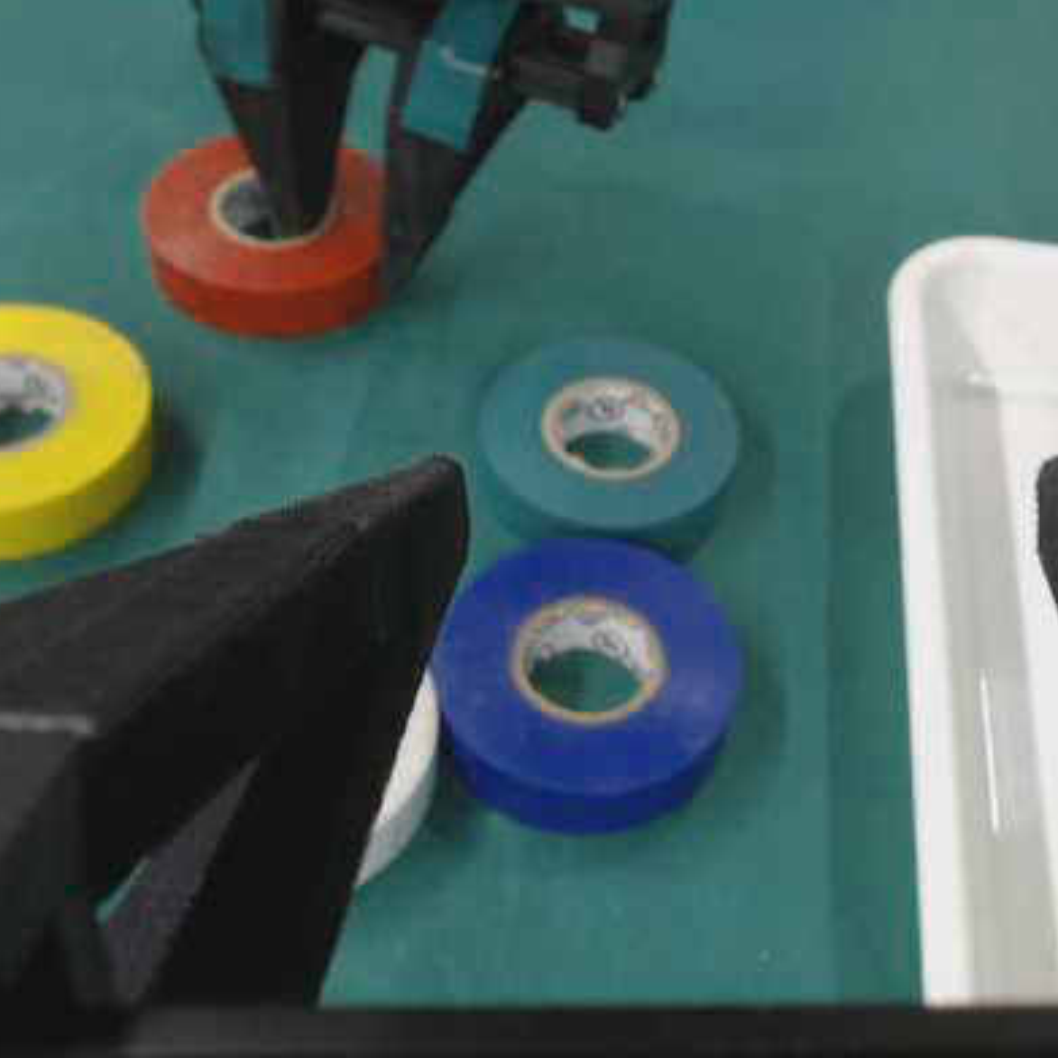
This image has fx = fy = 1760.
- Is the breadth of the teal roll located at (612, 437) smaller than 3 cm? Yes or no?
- no
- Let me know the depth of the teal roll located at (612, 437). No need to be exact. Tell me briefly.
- The z-distance from the camera to the teal roll located at (612, 437) is 19 in.
